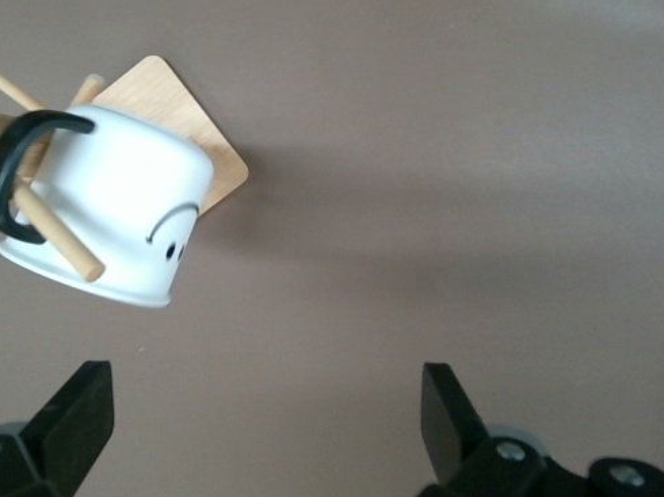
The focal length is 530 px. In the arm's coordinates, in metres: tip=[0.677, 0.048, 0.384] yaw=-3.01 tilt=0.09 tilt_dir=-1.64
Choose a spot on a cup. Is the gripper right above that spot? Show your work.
Cup: pixel (123, 180)
Spot straight below the gripper: (286, 253)
Offset right in the picture: about -0.076 m
Offset up in the picture: about 0.071 m
Picture right, in the arm's axes = (cos(yaw), sin(yaw)) = (cos(-3.01), sin(-3.01)) = (-0.991, -0.131)
Picture up, in the arm's axes = (-sin(yaw), cos(yaw)) = (0.131, -0.991)
Move = offset right * picture right + offset up * picture up = -0.076 * (-0.991, -0.131) + 0.071 * (0.131, -0.991) = (0.085, -0.060) m
Target = tip + move = (0.677, 0.048) + (0.085, -0.060) = (0.762, -0.012) m
Distance to move = sqrt(0.085^2 + (-0.060)^2) = 0.104 m
Lined up (within 0.02 m)? 0.104 >= 0.02, so no
